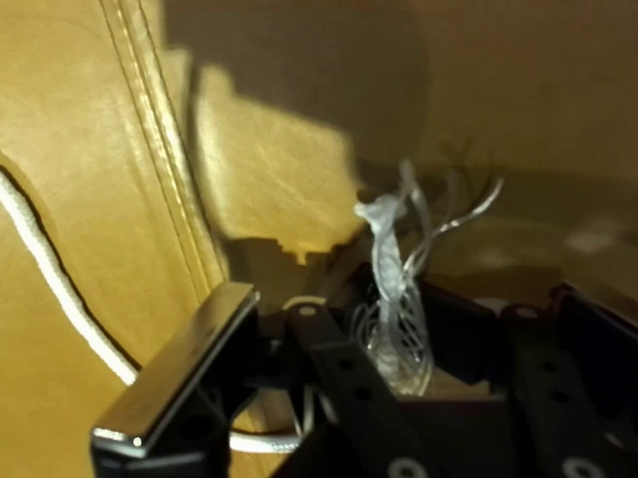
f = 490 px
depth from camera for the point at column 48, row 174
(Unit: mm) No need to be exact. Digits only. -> 157
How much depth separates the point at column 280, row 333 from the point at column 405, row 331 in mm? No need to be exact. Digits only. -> 21
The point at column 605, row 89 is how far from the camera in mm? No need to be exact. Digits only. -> 135
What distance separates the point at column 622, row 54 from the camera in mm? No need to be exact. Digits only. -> 131
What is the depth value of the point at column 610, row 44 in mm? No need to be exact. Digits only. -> 130
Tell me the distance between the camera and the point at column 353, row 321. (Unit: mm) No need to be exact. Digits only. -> 138
